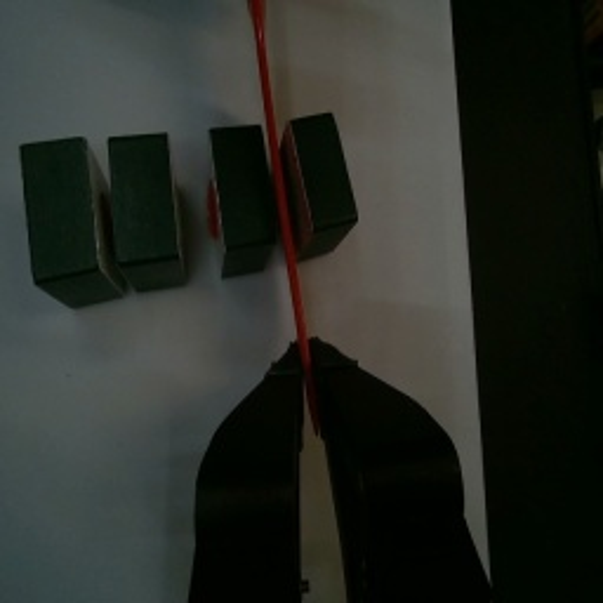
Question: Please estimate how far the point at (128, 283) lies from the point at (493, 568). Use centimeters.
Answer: Close to 19.0 centimeters.

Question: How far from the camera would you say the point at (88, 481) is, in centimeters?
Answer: It's 13.7 centimeters away.

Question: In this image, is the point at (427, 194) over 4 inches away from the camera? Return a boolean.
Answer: True

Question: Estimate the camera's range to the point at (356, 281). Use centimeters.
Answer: I'd say 16.9 centimeters.

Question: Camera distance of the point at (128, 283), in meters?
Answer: Somewhere near 0.148 meters.

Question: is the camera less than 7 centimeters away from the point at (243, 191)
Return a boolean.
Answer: False

